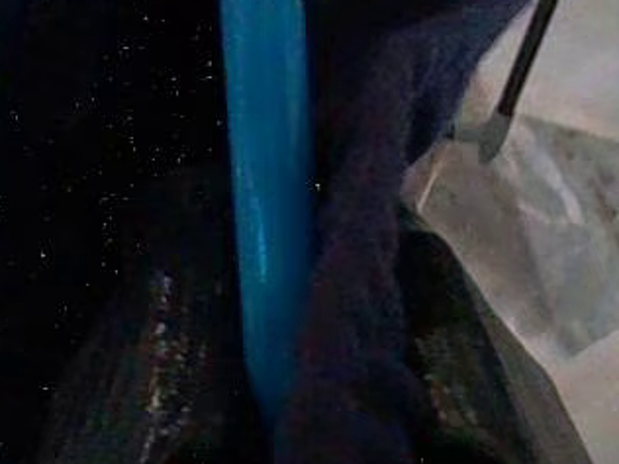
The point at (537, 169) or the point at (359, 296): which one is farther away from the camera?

point at (537, 169)

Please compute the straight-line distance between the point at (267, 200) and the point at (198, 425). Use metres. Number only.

0.020

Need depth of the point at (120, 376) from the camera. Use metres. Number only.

0.061

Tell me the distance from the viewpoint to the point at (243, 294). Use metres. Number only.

0.067

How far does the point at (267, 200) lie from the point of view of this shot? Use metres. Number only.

0.068

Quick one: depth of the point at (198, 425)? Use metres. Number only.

0.058

